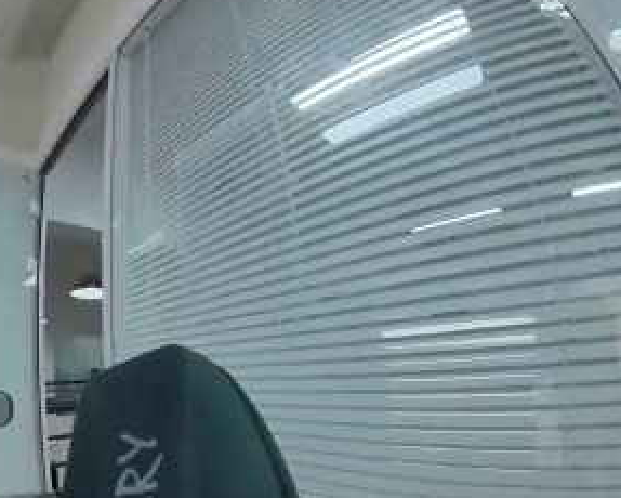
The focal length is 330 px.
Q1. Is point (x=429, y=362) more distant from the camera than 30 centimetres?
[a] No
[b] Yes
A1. b

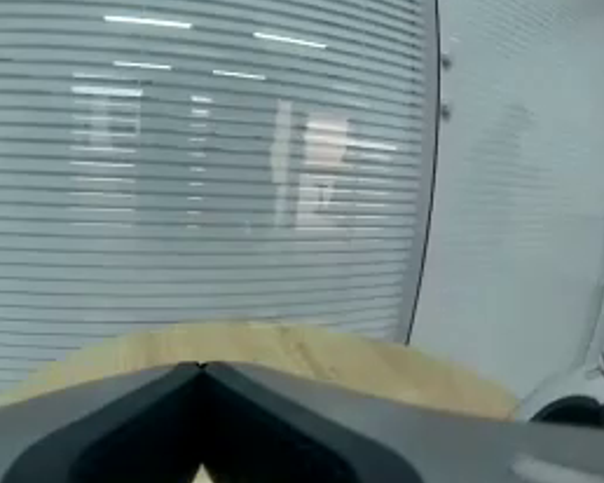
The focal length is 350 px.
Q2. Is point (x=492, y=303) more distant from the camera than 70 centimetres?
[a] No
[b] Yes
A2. b

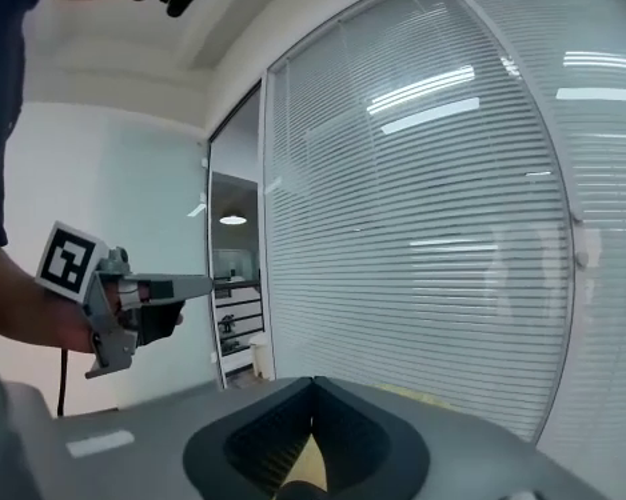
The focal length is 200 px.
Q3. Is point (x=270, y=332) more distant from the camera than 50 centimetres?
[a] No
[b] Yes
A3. b

